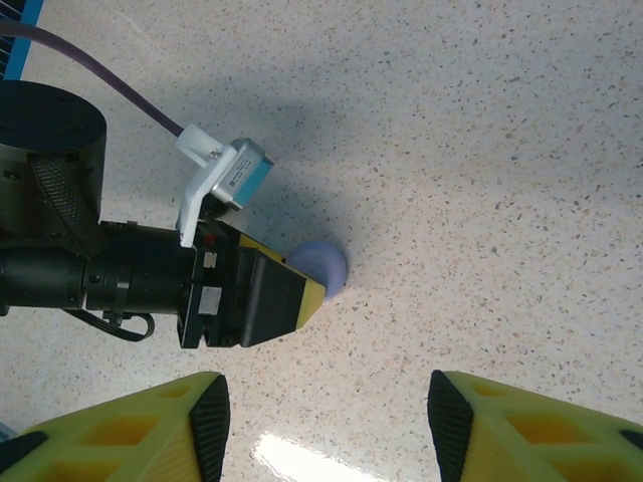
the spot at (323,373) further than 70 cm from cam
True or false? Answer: False
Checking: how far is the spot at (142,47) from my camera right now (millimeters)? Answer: Approximately 489 mm
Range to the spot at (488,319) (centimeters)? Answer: Approximately 26.6 cm
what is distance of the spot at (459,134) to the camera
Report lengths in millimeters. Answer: Approximately 298 mm
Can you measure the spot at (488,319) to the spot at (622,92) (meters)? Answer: Approximately 0.174 m
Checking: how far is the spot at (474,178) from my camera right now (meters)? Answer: Approximately 0.287 m
